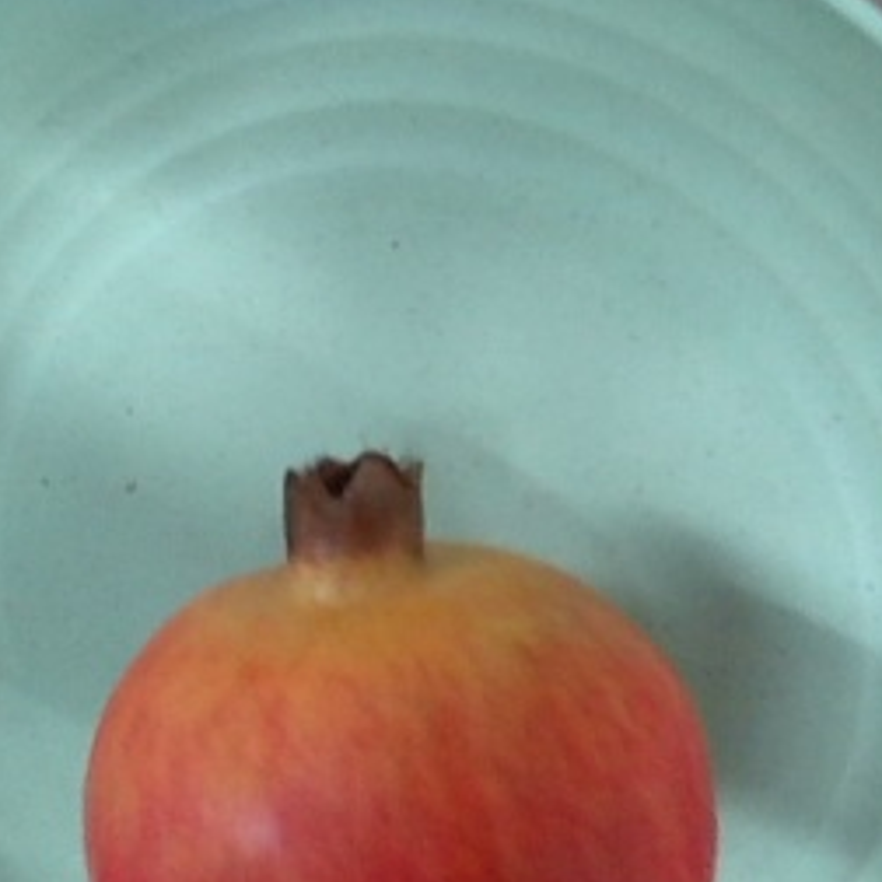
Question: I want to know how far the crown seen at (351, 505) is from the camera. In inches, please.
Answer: Maybe 6.3 in.

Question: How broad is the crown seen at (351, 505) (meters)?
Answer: About 0.017 m.

